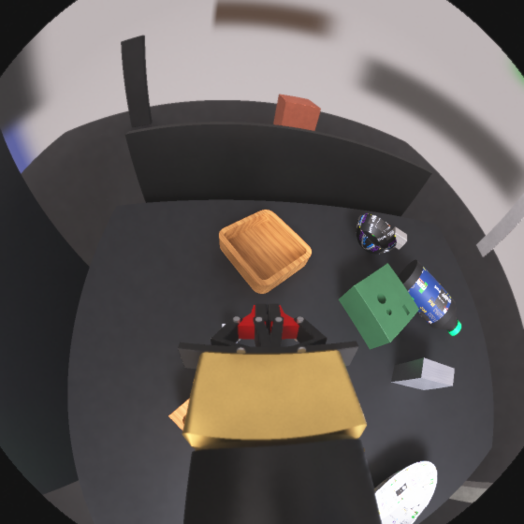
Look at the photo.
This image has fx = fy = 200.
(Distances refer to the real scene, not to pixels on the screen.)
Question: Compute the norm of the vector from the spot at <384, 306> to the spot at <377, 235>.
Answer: 19.4 cm.

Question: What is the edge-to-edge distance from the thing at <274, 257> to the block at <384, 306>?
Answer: 7.5 cm.

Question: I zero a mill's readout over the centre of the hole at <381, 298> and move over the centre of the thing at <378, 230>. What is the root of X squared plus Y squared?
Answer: 15.3 cm.

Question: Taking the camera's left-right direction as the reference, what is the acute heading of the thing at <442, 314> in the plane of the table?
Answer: 45°.

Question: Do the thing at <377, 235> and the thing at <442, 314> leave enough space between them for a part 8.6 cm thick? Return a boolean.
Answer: False

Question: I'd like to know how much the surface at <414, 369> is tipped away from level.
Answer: 90°.

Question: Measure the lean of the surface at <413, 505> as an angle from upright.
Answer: 43°.

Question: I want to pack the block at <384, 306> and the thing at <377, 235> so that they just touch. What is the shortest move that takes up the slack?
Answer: 3.9 cm.

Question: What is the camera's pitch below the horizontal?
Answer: 57°.

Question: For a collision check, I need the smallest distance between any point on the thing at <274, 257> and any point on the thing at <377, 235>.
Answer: 11.0 cm.

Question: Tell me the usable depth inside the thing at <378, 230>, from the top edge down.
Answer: 3.5 cm.

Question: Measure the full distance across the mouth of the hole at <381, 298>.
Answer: 1.6 cm.

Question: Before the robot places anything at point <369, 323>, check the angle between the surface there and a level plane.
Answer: 90°.

